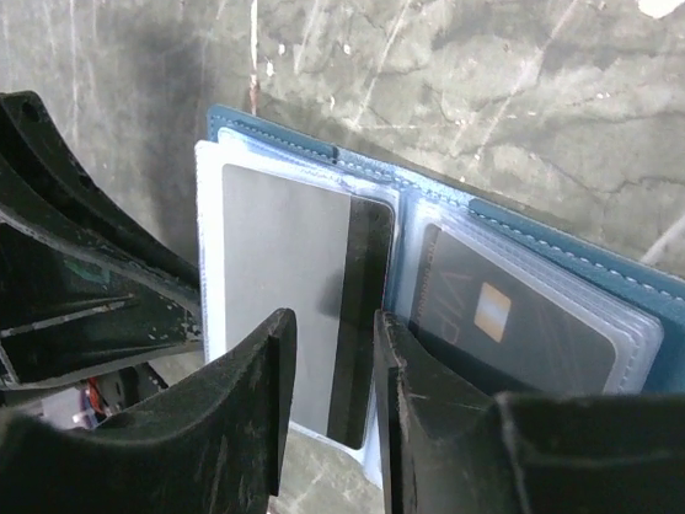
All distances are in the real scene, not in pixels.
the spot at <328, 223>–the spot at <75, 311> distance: 11 centimetres
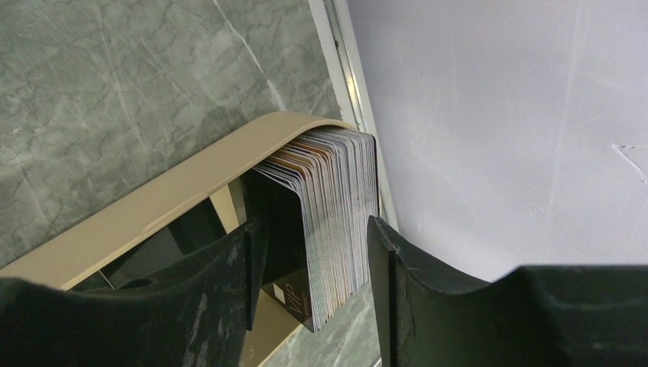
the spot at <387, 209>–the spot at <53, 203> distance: 25 centimetres
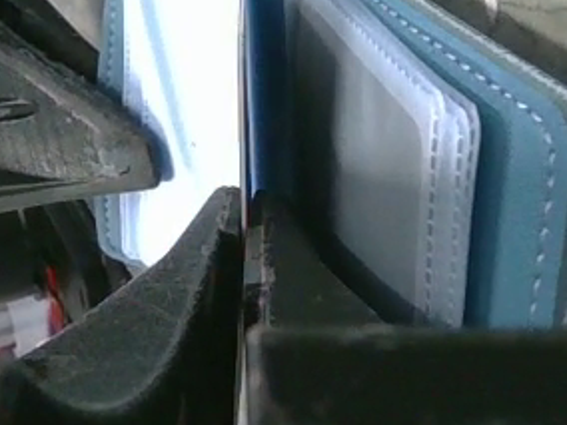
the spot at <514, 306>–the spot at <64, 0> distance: 26 centimetres
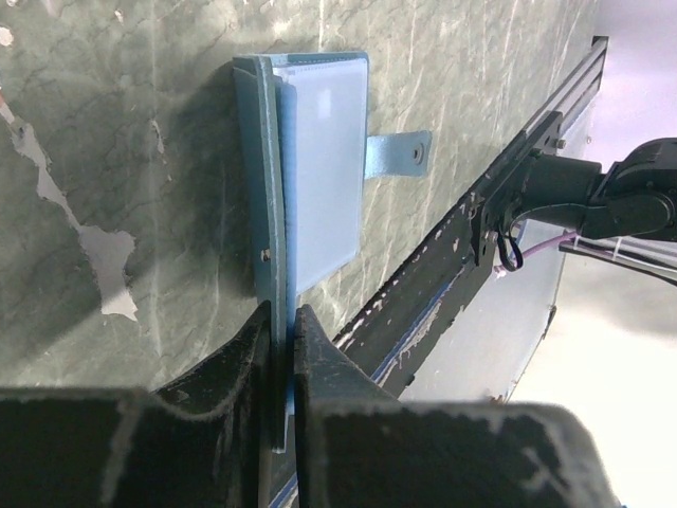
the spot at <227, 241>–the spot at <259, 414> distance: 10 centimetres
